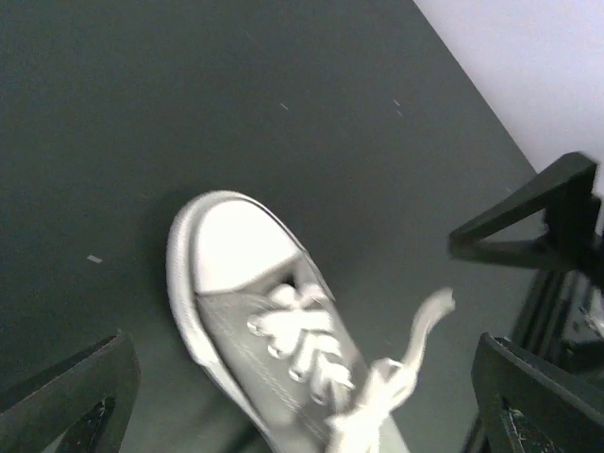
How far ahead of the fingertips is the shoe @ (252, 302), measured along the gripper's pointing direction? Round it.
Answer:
roughly 8 cm
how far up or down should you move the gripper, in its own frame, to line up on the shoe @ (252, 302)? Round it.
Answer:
4 cm down
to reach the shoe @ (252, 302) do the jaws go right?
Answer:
no
